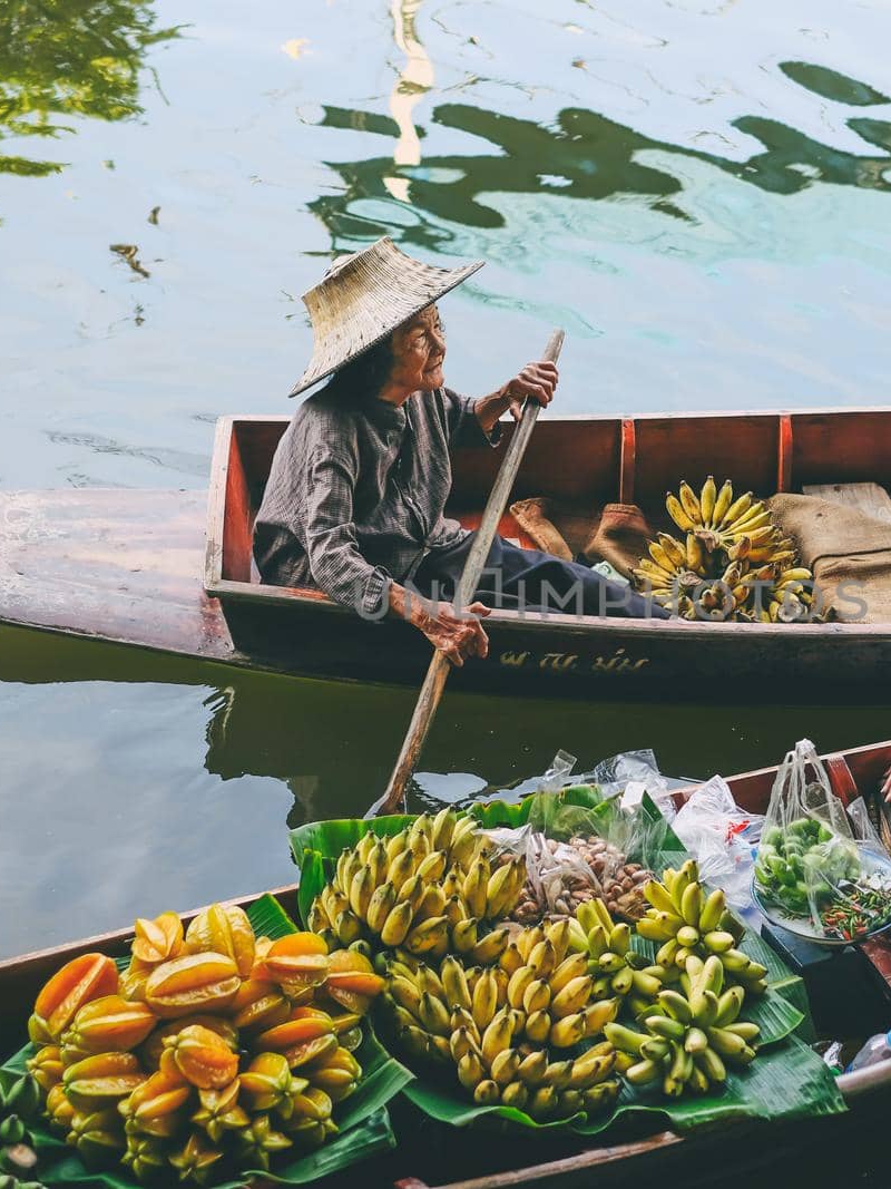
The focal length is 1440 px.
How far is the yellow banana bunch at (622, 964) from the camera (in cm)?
352.1
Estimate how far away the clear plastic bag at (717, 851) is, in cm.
408.2
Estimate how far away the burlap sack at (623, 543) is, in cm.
594.1
